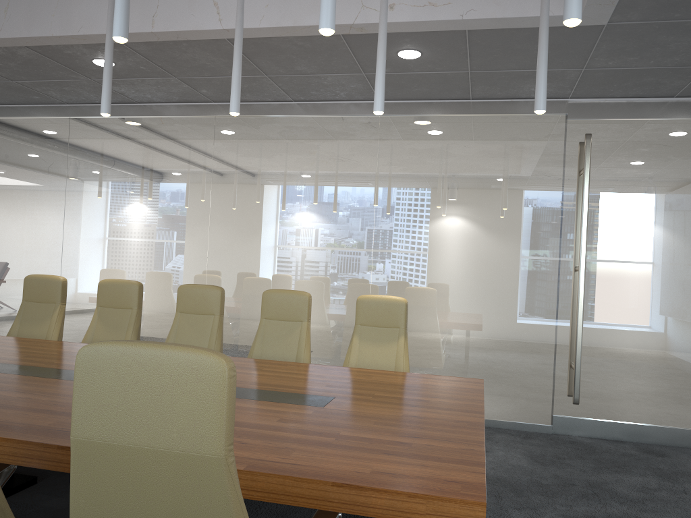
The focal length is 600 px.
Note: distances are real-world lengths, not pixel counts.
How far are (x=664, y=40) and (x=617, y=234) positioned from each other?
84.6 inches

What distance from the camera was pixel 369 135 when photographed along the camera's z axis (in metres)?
6.75

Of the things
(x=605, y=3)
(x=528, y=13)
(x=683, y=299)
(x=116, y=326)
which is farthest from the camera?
(x=683, y=299)

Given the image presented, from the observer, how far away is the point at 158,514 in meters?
1.54

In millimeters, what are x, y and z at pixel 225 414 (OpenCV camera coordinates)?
(-294, 380, 1463)

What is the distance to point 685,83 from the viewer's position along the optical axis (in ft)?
18.3

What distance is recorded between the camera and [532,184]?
6347mm

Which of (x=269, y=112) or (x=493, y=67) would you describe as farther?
(x=269, y=112)

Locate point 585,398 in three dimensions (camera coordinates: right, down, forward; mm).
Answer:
(2490, 1453, 6211)

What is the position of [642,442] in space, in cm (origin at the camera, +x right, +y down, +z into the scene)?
(301, 186, 606)

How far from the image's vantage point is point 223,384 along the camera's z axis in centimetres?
146

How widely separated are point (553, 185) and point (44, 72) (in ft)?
18.0

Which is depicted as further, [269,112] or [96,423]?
[269,112]

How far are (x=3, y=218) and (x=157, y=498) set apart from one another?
751 centimetres

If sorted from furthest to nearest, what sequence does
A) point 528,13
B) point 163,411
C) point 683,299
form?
point 683,299 → point 528,13 → point 163,411

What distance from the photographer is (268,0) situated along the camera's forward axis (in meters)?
4.74

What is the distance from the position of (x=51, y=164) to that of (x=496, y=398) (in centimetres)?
615

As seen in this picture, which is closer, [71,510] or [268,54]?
[71,510]

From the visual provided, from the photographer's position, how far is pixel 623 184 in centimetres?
618

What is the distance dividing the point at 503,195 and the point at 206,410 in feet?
17.9

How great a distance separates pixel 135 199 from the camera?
7.38 meters

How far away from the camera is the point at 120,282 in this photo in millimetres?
5415

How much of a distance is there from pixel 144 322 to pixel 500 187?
4.48m
